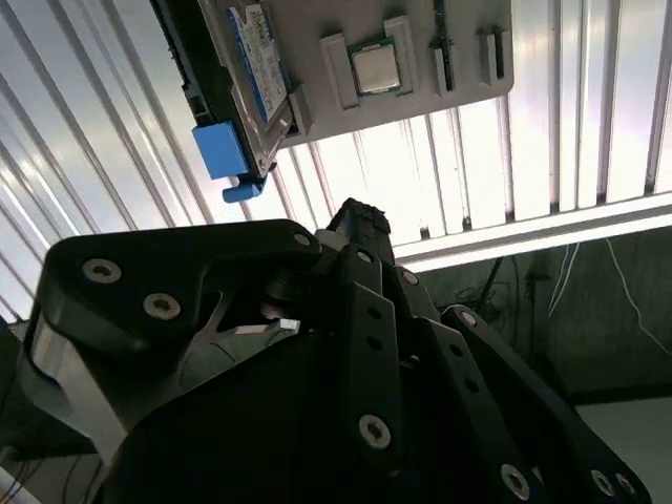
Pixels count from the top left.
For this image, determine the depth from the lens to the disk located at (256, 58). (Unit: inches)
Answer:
Roughly 9.5 inches
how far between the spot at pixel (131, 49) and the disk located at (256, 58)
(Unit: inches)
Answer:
Roughly 6.1 inches
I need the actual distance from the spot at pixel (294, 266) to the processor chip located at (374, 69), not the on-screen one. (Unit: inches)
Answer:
Roughly 9.8 inches
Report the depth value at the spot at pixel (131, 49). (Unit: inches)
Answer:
Roughly 13.0 inches
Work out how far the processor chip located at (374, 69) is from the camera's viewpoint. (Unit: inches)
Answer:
Roughly 12.3 inches
